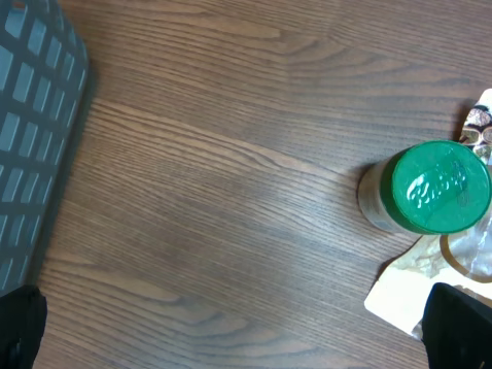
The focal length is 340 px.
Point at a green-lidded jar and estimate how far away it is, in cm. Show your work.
Position in the image: (438, 189)
Opposite edges: (425, 142), (425, 233)
Apparent size = 233 − 142 = 91 px
True size ≈ 6.3 cm
Distance from the camera = focal length × true size ÷ apparent size = 340 × 6.3 ÷ 91 = 23.5 cm
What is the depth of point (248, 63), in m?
0.34
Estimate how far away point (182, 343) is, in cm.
31.5
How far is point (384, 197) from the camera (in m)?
0.24
